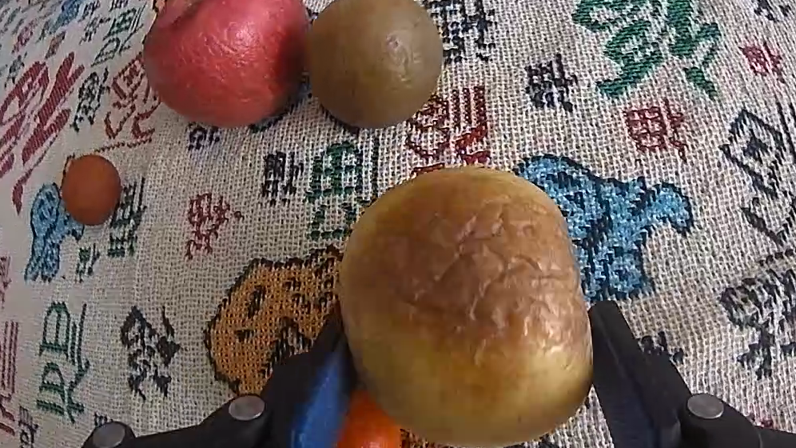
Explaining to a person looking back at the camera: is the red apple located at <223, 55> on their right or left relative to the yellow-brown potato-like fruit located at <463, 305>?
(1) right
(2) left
(1) right

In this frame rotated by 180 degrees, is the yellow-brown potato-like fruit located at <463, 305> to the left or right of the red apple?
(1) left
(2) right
(1) left

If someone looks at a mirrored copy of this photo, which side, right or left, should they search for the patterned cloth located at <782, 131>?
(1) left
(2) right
(1) left

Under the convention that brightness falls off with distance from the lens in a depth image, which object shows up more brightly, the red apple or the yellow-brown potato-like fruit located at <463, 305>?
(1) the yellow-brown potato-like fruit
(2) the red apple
(1) the yellow-brown potato-like fruit

